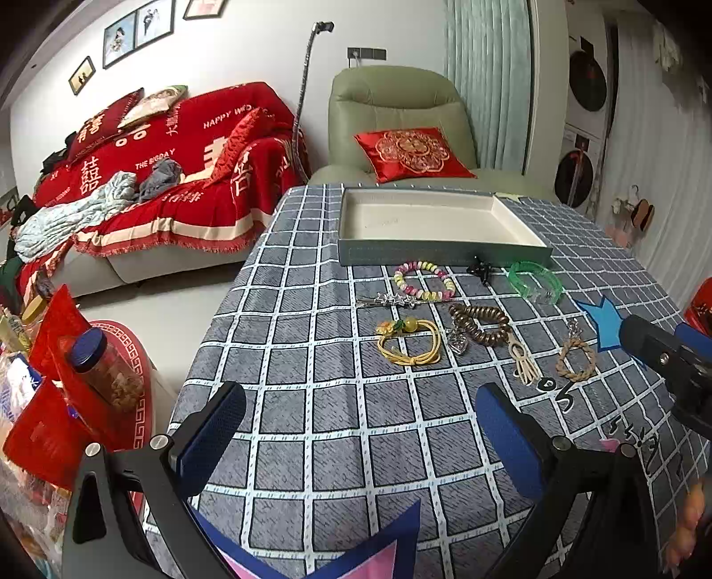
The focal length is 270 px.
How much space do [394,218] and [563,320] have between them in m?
0.296

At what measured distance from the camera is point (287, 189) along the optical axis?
0.912m

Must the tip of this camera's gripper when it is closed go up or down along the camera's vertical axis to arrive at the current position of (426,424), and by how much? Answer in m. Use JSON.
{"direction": "down", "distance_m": 0.049}

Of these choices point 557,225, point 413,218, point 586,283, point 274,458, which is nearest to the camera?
point 274,458

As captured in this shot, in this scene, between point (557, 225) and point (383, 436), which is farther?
point (557, 225)

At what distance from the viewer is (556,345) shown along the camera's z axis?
0.727ft

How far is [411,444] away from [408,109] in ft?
4.904

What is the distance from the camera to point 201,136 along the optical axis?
3.855 feet

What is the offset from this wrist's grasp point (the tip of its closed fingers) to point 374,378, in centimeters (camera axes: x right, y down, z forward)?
(1.2, 2.2, 7.8)

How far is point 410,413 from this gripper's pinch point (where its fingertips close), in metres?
0.077

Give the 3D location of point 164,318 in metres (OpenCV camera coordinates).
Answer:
(-0.928, 0.066, 1.074)

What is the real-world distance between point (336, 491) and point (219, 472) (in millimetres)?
83

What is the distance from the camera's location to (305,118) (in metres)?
1.435

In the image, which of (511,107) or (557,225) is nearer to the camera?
(557,225)

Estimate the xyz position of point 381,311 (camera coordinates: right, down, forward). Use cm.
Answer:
(2.1, 0.7, 26.5)

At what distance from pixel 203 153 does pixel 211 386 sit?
62.10 inches

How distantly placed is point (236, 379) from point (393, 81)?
151.9 centimetres

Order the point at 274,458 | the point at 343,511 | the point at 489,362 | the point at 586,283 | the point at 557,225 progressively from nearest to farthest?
the point at 343,511 < the point at 274,458 < the point at 489,362 < the point at 586,283 < the point at 557,225

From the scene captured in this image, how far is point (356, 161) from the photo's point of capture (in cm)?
116.5

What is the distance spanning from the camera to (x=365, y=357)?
22.4 cm

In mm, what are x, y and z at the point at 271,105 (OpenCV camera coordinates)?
(-505, -1147, 1222)

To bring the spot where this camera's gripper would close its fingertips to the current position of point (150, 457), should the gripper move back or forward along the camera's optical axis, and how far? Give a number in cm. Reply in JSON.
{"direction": "back", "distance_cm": 7.7}

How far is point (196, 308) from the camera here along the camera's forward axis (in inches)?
44.15

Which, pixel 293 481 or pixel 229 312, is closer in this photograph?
pixel 293 481

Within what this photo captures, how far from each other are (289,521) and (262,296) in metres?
0.222

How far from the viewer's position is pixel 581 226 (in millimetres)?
475

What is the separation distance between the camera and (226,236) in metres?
0.954
